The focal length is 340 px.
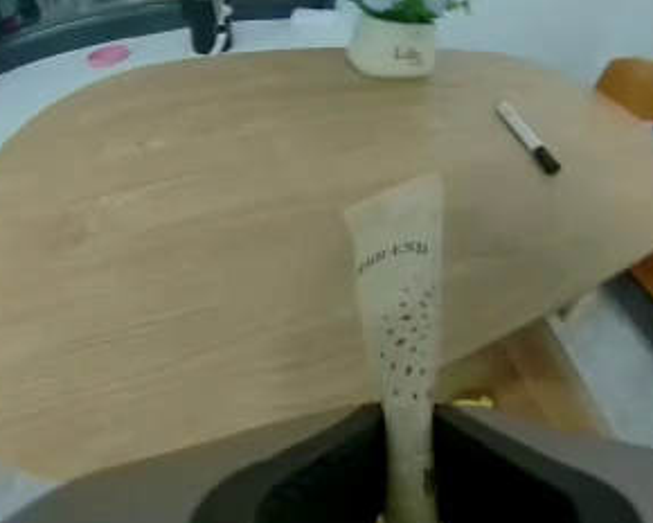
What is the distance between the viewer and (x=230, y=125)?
33.4 cm

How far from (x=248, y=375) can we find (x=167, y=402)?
47 mm

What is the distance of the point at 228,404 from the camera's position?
17.9 cm

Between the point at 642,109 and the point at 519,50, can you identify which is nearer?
the point at 642,109

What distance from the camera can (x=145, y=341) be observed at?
19.8 centimetres

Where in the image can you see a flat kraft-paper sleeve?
(401,287)

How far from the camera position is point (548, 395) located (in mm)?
258

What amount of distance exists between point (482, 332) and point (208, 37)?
2.261ft

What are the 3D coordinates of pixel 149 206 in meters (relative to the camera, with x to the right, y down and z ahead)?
(-0.141, -0.041, 0.263)

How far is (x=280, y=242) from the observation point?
0.801 feet

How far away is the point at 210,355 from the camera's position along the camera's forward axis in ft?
0.639

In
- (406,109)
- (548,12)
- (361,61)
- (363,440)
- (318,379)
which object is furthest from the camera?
(548,12)

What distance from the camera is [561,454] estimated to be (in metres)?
0.059

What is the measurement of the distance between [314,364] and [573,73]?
118.2 centimetres

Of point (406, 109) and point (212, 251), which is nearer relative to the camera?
point (212, 251)

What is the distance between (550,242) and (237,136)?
0.307 m

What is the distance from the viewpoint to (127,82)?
39.5 centimetres

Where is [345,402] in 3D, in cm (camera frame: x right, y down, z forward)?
(0.9, 7.6, 17.9)
